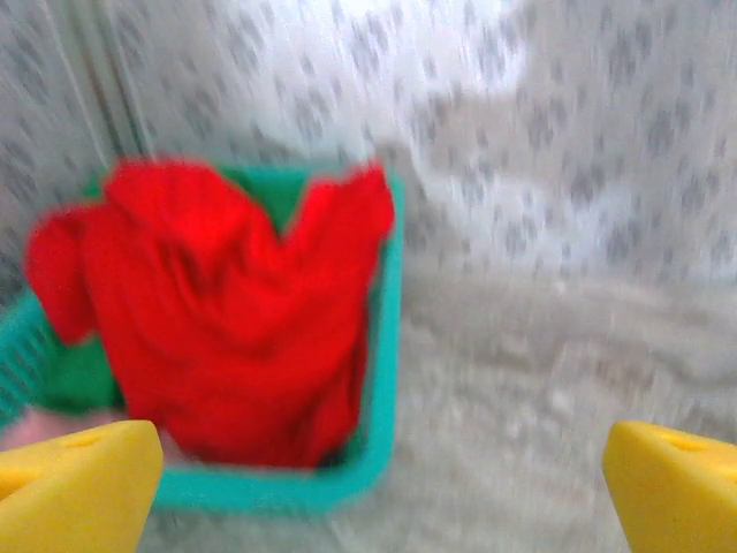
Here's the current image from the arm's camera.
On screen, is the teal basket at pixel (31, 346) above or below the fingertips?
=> above
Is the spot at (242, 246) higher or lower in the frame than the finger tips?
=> higher
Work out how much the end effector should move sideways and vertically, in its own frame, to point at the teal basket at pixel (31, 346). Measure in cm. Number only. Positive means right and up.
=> -23.3, -9.9
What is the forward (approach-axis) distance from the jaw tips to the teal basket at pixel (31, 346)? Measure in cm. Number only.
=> 17.9
